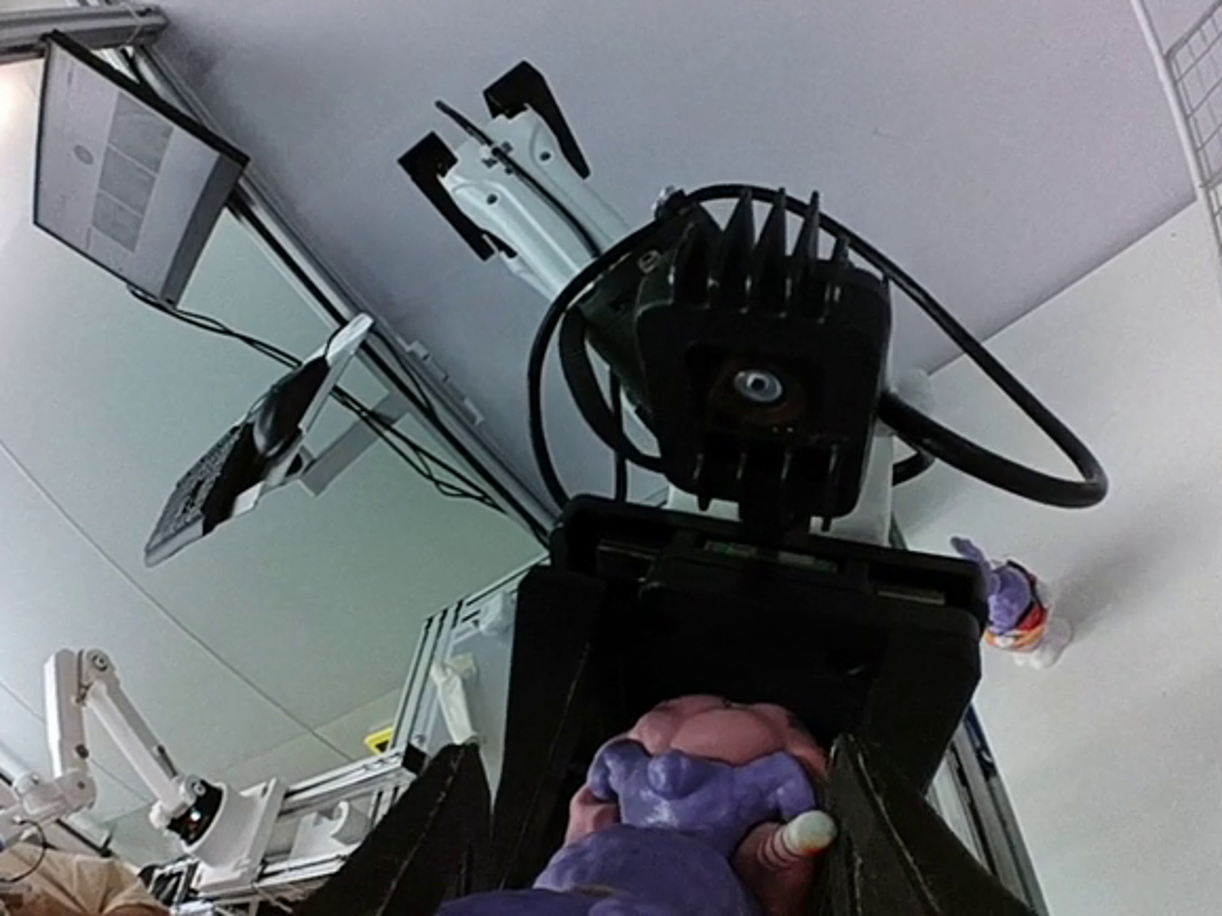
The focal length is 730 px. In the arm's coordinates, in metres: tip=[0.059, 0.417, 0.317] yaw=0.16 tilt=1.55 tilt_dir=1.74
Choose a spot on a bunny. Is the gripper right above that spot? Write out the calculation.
Bunny: pixel (697, 790)
Where the gripper would land: (746, 842)
Gap right in the image ~ -0.004 m
Gap up in the image ~ 0.010 m
Image right, in the arm's axes = (cos(yaw), sin(yaw)) = (cos(0.16), sin(0.16)) = (0.987, 0.159)
Image up, in the arm's axes = (-sin(yaw), cos(yaw)) = (-0.159, 0.987)
Move = gap right * image right + gap up * image up = -0.004 * (0.987, 0.159) + 0.010 * (-0.159, 0.987) = (-0.006, 0.009) m
Goal = tip + move = (0.059, 0.417) + (-0.006, 0.009) = (0.053, 0.426) m
Length of the move = sqrt((-0.006)**2 + 0.009**2) = 0.011 m
Lined up (within 0.02 m)? 0.011 < 0.02, so yes
